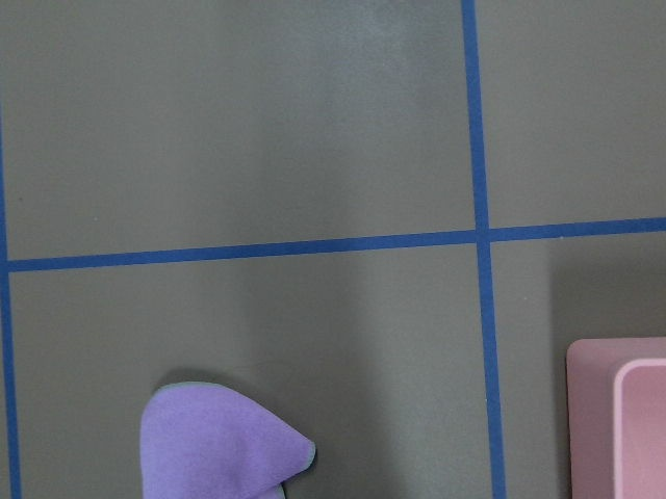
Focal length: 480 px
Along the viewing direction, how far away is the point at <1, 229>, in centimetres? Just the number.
41.3
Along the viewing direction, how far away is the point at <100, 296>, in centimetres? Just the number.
40.3
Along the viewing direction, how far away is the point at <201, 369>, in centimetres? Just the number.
39.4
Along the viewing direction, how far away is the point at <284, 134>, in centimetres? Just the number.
38.4
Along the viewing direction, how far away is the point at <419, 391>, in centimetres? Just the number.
37.3
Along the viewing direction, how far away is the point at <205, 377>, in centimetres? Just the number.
39.4
